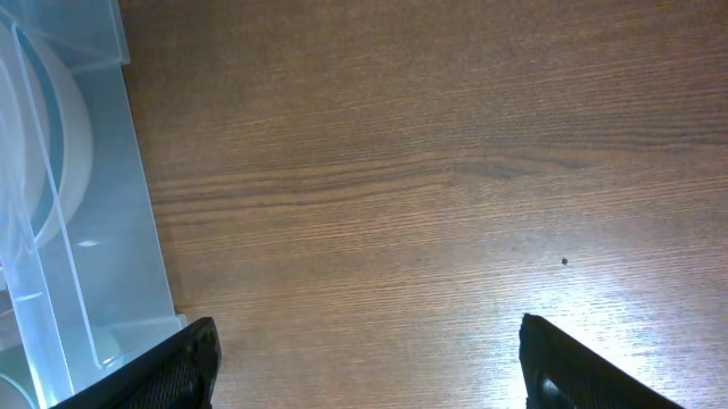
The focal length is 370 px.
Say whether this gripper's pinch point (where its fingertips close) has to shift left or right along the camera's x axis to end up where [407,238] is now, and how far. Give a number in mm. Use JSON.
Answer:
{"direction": "right", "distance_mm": 36}

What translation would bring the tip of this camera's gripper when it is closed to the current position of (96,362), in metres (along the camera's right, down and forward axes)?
(-0.149, 0.055, 0.111)

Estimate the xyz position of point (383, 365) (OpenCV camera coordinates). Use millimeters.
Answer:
(19, 131, 297)

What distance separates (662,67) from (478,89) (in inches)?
5.08

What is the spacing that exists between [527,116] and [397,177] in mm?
105

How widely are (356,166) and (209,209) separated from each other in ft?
0.400

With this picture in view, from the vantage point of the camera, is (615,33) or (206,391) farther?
(615,33)

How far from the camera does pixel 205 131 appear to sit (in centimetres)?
28.6

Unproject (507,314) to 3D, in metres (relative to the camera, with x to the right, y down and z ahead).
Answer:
(0.114, 0.086, 0.285)

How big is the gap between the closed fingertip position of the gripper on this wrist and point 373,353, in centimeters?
21.9

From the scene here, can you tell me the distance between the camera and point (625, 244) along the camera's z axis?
0.274m

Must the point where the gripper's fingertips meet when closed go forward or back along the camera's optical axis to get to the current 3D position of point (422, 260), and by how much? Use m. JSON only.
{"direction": "forward", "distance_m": 0.191}

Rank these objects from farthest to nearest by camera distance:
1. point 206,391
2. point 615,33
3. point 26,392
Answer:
point 615,33, point 26,392, point 206,391

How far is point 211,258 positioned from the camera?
297mm

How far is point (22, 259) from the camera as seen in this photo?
0.545 feet

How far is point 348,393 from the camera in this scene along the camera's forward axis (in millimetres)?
301

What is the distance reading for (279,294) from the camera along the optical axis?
0.296 meters

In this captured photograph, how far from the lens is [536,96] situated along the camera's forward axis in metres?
0.267

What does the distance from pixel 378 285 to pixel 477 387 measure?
11.5 cm

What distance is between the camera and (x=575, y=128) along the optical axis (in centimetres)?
26.8

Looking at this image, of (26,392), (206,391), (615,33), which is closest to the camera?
(206,391)

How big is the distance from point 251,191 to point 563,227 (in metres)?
0.239

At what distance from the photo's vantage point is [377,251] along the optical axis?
0.942 ft

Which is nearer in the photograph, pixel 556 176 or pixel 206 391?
pixel 206 391

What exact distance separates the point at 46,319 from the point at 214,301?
135 millimetres

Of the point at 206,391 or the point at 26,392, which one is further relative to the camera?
the point at 26,392

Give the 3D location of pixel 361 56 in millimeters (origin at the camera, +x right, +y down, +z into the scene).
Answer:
(0, -109, 273)
